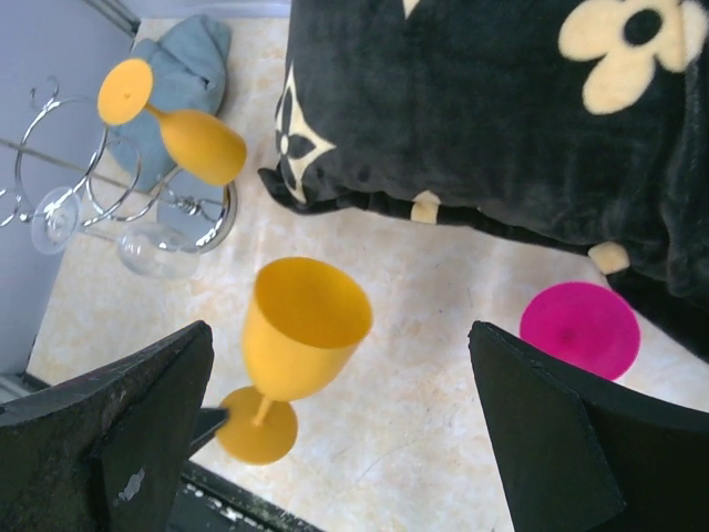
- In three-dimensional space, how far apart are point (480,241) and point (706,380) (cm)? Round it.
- I'd say 27 centimeters.
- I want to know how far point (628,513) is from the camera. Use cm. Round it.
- About 7 centimeters from the camera.
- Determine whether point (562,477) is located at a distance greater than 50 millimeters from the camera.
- Yes
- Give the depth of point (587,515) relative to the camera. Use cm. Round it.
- I'd say 8 centimeters.
